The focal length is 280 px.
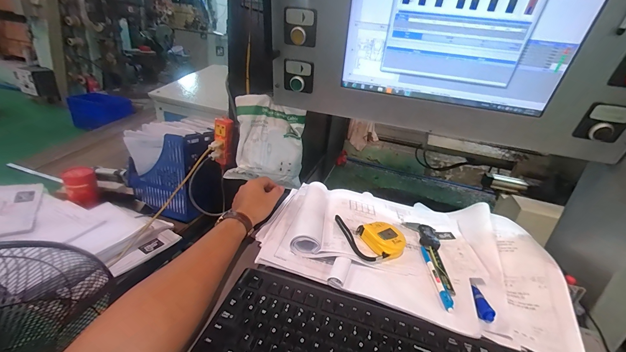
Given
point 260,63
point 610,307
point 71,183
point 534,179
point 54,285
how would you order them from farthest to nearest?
point 534,179
point 71,183
point 260,63
point 54,285
point 610,307

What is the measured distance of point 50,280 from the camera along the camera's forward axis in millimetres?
519

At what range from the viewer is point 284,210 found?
599 millimetres

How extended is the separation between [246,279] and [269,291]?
0.149 feet

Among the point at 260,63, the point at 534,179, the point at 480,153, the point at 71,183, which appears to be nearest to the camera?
the point at 260,63

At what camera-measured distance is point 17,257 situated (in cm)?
45.8

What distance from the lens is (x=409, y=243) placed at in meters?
0.52

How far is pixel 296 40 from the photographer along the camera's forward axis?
478 mm

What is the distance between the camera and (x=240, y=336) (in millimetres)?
347

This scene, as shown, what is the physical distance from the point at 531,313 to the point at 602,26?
425 mm

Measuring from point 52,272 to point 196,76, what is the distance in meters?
2.19

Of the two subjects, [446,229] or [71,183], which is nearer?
[446,229]

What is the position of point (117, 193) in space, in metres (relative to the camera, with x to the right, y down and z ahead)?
(-0.772, 0.069, 1.091)

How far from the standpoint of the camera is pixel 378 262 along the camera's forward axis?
0.46m

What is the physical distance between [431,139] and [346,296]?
214.3cm

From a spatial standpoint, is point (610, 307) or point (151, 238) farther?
point (151, 238)

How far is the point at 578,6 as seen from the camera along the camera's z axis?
378mm

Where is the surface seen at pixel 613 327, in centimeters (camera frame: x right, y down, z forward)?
(47.7, 24.0, 43.8)

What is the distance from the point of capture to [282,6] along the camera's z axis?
48.1cm

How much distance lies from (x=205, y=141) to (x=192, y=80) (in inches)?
62.51

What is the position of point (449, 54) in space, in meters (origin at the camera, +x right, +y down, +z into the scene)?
(0.224, -0.200, 0.453)

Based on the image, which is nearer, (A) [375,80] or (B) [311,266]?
(B) [311,266]

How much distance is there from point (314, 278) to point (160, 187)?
0.88 meters
